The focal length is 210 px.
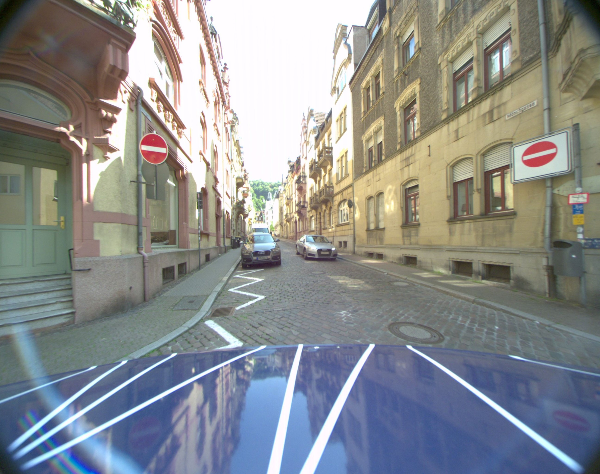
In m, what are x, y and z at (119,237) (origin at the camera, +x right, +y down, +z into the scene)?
(-3.61, -0.03, 4.18)

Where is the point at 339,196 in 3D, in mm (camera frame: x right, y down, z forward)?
(3052, -3381, 16613)

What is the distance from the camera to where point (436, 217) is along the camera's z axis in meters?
7.56

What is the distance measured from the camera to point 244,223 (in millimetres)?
36561

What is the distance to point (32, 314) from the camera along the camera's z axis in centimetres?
344

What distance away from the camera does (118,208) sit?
416cm

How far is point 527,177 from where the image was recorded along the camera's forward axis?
4695 mm

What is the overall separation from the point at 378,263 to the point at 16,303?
36.5 feet

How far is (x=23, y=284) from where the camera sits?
3799 mm

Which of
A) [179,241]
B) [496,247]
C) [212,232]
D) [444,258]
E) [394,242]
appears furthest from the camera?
[212,232]

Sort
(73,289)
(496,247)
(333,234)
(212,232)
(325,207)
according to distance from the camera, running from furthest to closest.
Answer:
1. (325,207)
2. (333,234)
3. (212,232)
4. (496,247)
5. (73,289)

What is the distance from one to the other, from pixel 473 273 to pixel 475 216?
1709 mm

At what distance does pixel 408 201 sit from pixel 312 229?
17.7 meters

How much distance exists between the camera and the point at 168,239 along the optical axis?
344 inches

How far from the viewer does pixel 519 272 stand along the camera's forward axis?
16.8 ft

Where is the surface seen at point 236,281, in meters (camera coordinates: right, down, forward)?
(-2.33, 1.52, 7.62)

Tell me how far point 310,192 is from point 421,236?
20021mm

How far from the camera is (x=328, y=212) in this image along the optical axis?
19.9m

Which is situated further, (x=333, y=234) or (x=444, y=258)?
(x=333, y=234)

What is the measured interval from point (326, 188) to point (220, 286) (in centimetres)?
1364

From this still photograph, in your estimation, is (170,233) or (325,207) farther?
(325,207)

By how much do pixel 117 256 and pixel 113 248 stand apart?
17 cm
